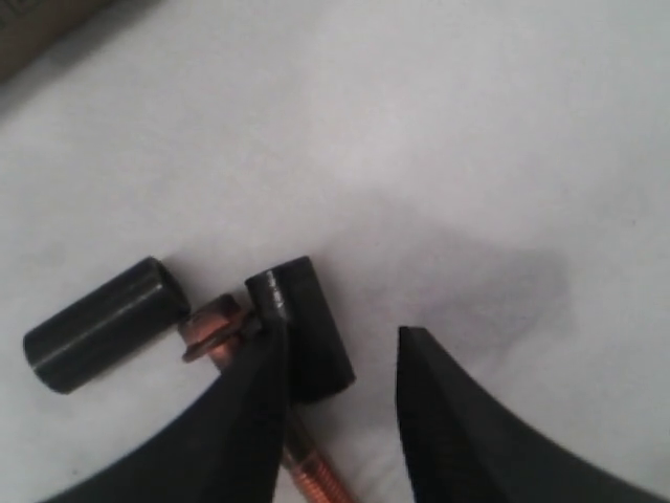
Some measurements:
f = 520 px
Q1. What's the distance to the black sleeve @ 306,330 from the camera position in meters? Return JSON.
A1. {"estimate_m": 0.121}

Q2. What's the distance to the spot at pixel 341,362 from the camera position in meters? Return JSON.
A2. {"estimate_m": 0.123}

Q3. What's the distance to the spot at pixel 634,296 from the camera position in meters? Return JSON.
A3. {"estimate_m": 0.146}

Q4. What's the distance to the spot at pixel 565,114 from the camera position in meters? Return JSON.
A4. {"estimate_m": 0.147}

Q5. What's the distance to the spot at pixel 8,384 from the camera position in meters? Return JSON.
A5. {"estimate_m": 0.127}

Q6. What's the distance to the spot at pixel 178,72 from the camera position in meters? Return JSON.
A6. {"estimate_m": 0.137}

